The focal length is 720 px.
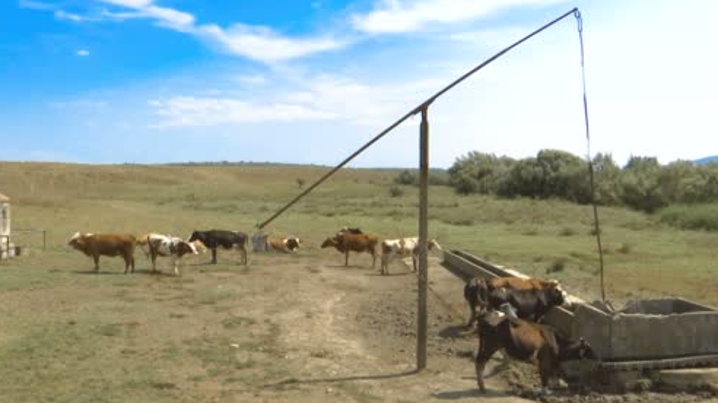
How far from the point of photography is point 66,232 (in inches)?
1045

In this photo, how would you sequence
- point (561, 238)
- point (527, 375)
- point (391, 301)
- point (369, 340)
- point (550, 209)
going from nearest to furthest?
1. point (527, 375)
2. point (369, 340)
3. point (391, 301)
4. point (561, 238)
5. point (550, 209)

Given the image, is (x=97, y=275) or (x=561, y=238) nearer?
(x=97, y=275)

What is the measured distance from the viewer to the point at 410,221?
3634 centimetres

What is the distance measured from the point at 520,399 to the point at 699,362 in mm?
2685

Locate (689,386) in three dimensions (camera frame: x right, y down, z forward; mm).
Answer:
(4189, 2341, 9164)

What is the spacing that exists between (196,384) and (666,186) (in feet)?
133

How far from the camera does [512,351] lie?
911 centimetres

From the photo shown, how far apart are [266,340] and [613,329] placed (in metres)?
5.23

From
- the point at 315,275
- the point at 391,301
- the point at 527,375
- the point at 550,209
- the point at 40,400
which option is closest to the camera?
the point at 40,400

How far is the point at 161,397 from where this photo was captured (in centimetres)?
841

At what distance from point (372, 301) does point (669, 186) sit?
111 feet

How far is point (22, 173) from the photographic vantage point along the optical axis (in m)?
75.0

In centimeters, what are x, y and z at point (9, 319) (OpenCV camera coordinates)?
(-598, 201, 1237)

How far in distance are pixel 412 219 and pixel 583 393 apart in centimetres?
2830

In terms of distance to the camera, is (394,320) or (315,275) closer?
(394,320)

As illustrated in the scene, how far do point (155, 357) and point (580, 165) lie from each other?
46.0 m

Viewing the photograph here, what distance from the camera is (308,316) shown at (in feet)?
44.3

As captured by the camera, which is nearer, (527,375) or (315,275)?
(527,375)

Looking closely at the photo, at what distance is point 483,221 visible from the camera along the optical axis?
3741 cm

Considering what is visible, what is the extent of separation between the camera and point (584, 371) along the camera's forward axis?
9608mm

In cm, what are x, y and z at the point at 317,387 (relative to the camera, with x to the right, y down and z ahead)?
(-52, 232, 901)

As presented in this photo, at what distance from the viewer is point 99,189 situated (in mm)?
67724
